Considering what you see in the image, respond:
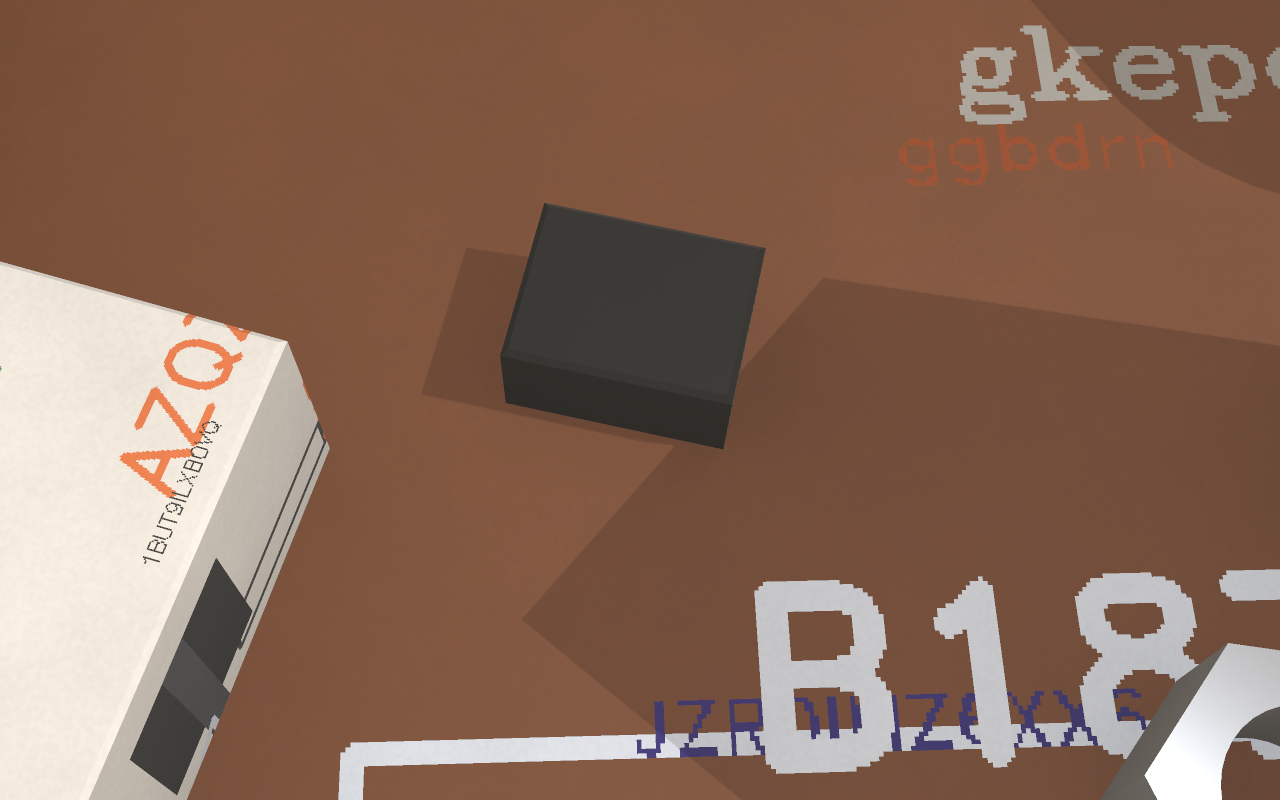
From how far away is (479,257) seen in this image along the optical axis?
0.824ft

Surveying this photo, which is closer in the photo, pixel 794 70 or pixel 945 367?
pixel 945 367

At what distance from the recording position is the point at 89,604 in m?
0.19

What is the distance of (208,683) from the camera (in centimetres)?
20.9

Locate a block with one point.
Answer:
[631,325]

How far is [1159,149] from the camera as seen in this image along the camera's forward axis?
0.26 m

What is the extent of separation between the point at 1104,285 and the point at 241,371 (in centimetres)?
13.8

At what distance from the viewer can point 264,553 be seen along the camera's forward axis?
0.22 m

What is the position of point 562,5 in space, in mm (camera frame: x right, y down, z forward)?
(-14, -69, 273)

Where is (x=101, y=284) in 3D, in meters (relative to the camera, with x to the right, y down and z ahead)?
(-0.086, -0.018, 0.247)

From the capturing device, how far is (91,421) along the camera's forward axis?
7.72 inches

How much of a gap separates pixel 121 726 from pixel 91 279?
91 mm

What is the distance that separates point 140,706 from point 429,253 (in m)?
0.09

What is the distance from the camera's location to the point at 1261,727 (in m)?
0.22

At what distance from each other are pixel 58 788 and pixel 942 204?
0.530 ft

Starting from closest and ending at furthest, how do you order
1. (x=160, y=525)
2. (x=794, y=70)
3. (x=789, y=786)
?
(x=160, y=525), (x=789, y=786), (x=794, y=70)

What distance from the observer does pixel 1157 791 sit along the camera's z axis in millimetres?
198

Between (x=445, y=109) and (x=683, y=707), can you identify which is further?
(x=445, y=109)
